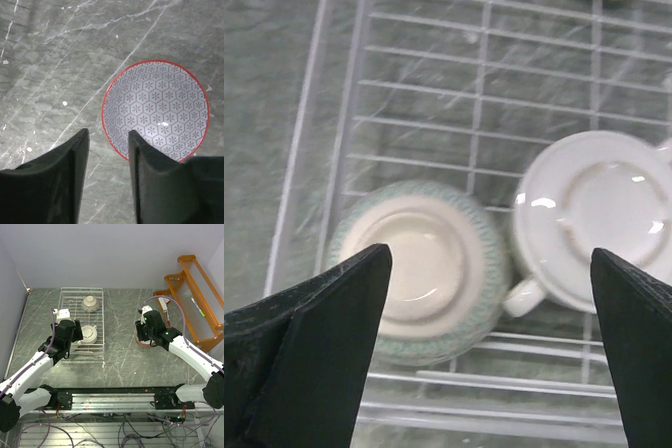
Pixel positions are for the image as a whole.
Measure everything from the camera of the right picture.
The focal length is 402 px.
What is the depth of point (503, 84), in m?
0.334
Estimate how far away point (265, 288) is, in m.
0.285
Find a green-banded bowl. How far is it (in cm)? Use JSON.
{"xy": [418, 269], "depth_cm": 19.4}
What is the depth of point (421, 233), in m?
0.199
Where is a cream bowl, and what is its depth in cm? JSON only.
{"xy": [606, 212], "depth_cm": 21.7}
